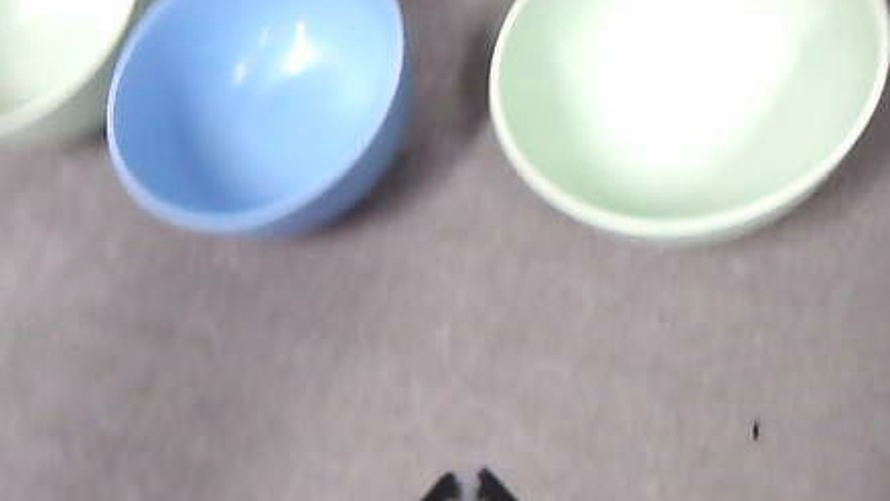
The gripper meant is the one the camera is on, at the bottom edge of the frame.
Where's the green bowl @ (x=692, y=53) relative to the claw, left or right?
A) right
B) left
A
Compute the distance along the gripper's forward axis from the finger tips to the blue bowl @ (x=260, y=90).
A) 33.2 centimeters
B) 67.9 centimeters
A
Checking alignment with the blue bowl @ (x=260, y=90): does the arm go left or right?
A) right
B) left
B
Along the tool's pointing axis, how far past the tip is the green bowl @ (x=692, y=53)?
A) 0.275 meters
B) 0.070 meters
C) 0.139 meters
A
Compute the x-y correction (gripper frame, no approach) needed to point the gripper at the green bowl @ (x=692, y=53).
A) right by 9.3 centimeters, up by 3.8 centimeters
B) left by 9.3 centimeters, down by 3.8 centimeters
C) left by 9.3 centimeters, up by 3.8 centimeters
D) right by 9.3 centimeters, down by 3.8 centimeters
A
